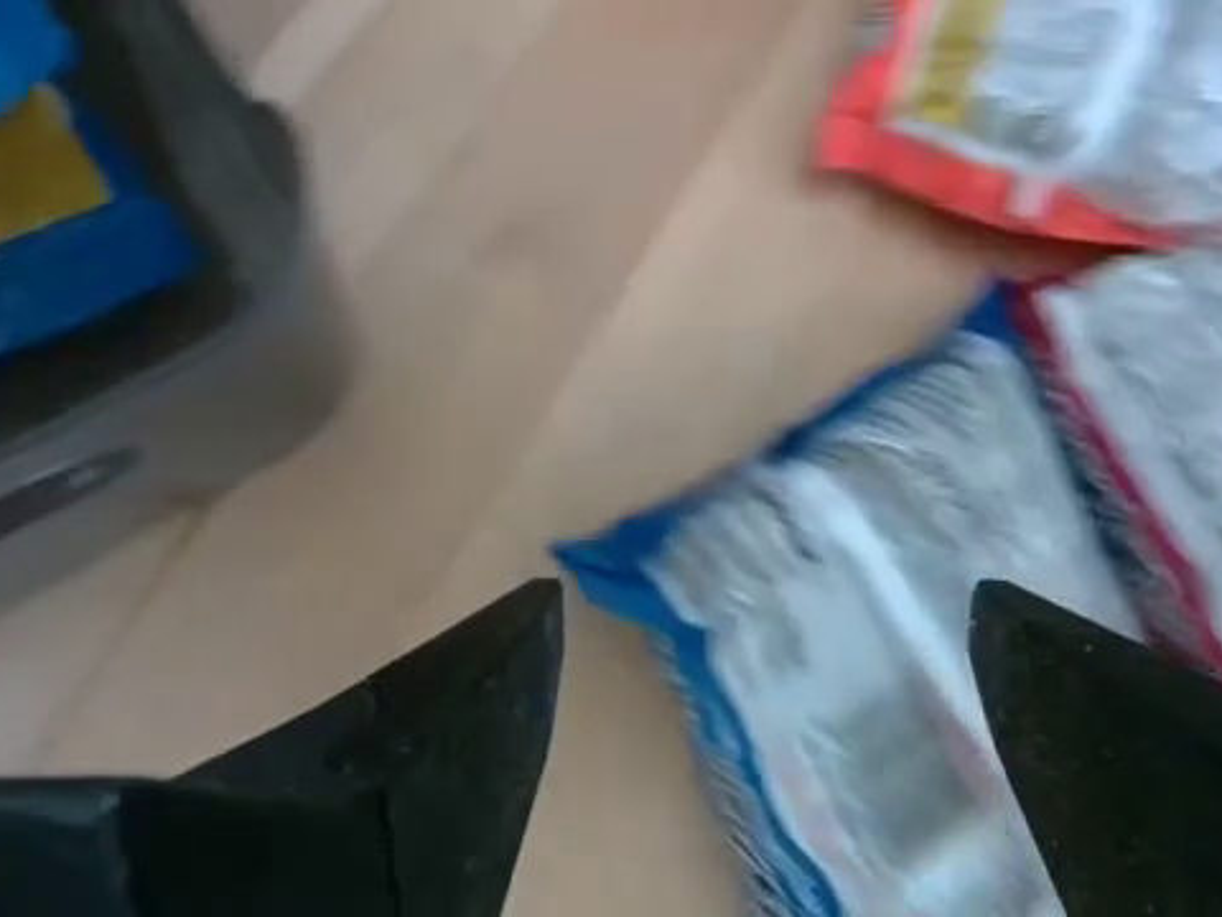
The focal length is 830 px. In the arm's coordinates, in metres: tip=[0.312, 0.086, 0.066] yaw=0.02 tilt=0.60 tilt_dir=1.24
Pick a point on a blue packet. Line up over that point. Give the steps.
Blue packet: at (795, 574)
Spot straight below the gripper: (683, 619)
Offset right in the image ≈ 0.022 m
Offset up in the image ≈ 0.009 m
Image right, in the arm's axes = (cos(yaw), sin(yaw)) = (cos(0.02), sin(0.02)) = (1.000, 0.020)
Image up, in the arm's axes = (-sin(yaw), cos(yaw)) = (-0.020, 1.000)
Move = offset right * image right + offset up * image up = 0.022 * (1.000, 0.020) + 0.009 * (-0.020, 1.000) = (0.022, 0.009) m
New position = tip + move = (0.312, 0.086) + (0.022, 0.009) = (0.334, 0.095) m
Length of the move = sqrt(0.022^2 + 0.009^2) = 0.024 m
Lined up before the move (within 0.02 m)? 0.024 >= 0.02, so no
